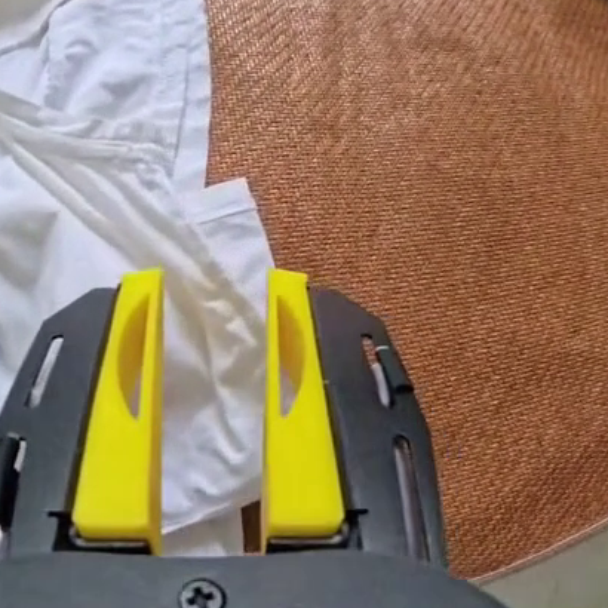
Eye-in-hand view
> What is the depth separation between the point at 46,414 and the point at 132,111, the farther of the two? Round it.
~14cm
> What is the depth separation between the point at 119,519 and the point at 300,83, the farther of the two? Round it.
~17cm
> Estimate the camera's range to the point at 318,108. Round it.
~23cm
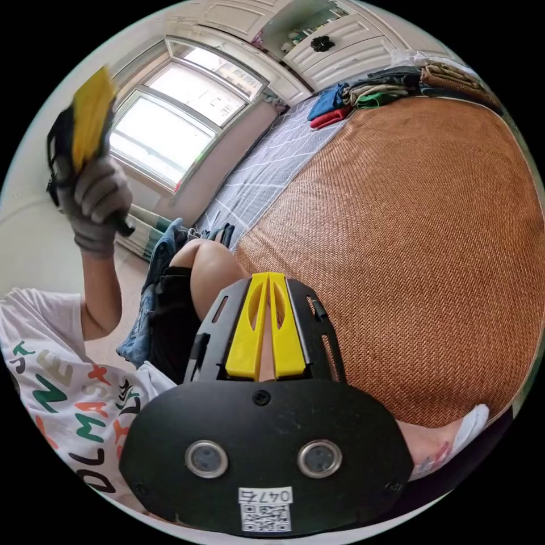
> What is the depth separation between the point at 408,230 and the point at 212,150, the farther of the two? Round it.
~106cm
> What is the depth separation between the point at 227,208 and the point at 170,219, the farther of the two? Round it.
~55cm
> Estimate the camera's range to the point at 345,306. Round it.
~17cm
